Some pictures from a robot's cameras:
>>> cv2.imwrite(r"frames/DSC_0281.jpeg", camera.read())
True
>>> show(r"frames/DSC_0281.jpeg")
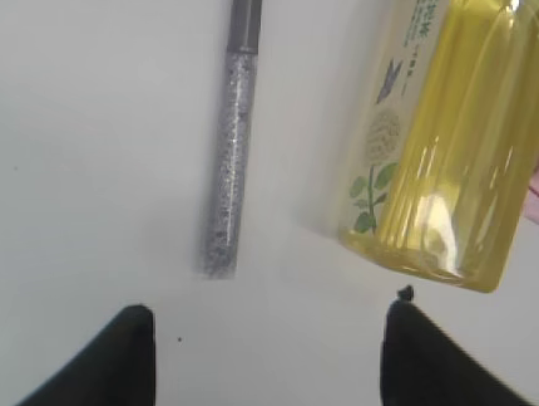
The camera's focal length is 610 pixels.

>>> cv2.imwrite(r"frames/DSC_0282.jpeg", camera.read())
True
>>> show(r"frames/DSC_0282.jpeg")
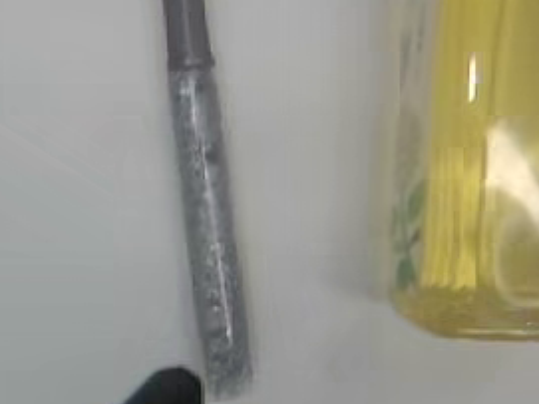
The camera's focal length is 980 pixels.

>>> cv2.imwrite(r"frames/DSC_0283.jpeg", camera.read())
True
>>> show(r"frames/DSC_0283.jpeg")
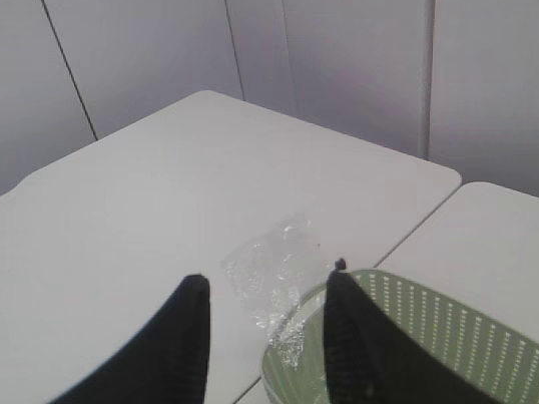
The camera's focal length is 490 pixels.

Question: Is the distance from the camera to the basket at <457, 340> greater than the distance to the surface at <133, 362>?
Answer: yes

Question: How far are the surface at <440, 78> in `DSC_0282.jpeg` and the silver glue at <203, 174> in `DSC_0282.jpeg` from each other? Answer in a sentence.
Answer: I get 7.5 cm.

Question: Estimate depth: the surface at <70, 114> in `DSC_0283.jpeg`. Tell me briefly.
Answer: Close to 91.5 cm.

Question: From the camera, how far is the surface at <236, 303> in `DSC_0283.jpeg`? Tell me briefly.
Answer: About 54.9 cm.

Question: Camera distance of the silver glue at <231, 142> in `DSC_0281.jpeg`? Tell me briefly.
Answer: Approximately 25.6 cm.

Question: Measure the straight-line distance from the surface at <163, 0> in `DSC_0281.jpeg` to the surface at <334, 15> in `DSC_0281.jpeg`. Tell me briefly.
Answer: approx 7.5 cm

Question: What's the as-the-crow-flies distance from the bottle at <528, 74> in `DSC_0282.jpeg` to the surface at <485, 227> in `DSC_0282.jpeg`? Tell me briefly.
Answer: Estimated: 4.0 cm.

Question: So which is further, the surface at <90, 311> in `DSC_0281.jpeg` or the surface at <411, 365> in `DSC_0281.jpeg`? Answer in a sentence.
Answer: That would be the surface at <90, 311> in `DSC_0281.jpeg`.

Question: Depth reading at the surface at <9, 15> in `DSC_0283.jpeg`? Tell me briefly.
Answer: Approximately 78.5 cm.

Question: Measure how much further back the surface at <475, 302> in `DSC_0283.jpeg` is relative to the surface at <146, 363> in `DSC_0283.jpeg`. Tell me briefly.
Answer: 42.3 cm farther.

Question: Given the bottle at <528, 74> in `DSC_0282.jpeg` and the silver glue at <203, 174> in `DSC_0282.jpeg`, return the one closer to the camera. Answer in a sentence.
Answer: It's the bottle.

